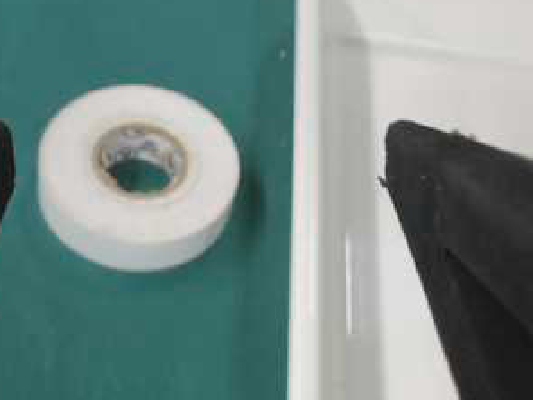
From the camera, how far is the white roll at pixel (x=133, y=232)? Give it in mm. about 418 millimetres
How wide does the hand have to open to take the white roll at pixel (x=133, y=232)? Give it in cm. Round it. about 7 centimetres
